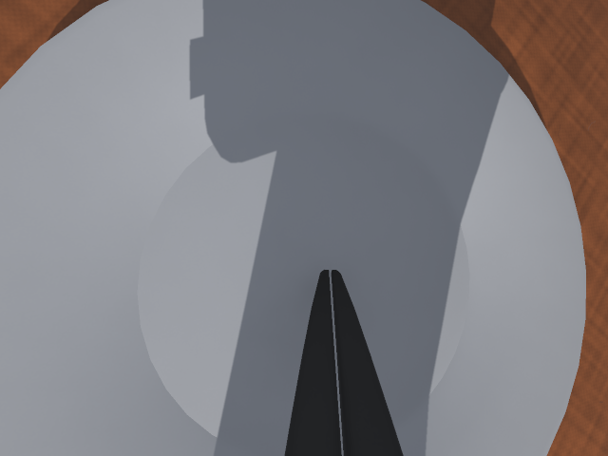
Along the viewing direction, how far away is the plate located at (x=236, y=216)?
approximately 12.1cm
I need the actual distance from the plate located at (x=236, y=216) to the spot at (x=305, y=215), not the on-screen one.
approximately 2.8cm
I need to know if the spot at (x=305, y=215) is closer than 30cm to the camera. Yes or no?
yes
